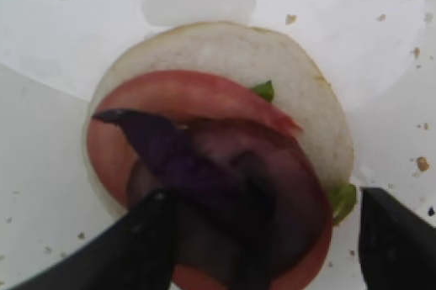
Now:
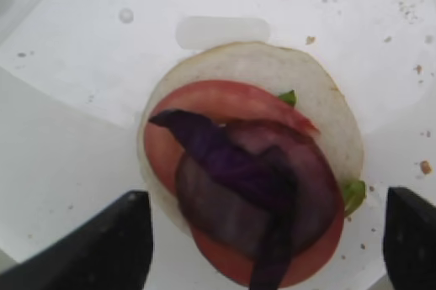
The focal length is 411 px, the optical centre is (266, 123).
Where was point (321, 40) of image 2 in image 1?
[303, 20]
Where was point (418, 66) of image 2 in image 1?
[416, 49]
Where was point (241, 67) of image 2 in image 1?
[207, 53]
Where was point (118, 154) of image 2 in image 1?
[62, 158]
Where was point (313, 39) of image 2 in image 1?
[294, 17]
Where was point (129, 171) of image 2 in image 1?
[77, 177]
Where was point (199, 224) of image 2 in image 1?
hidden
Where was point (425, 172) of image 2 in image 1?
[422, 169]
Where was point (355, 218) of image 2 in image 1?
[343, 222]
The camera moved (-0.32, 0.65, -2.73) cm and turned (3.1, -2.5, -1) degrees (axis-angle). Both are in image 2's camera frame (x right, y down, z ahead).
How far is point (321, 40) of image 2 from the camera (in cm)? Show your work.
In image 1: (303, 20)
Lens distortion: small
Without the rotation = (303, 20) rotated by (-3.1, 2.5, 1) degrees = (322, 44)
Parallax in y = 44 − 40 = 4 px, too small to triangulate
Depth by eye ≈ 17.9 cm
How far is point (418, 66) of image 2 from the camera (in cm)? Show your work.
In image 1: (416, 49)
Lens distortion: small
Without the rotation = (416, 49) rotated by (-3.1, 2.5, 1) degrees = (436, 73)
Parallax in x = 436 − 418 = 18 px
Pixels from centre = 436 − 266 = 170 px
Depth = (focal length × move right − pixels from centre × move ahead) / parallax = (411 × (-0.32) − 170 × (-2.73)) / 18 = (-131.52 − (-464.1)) / 18 = 332.58 / 18 = 18.5 cm
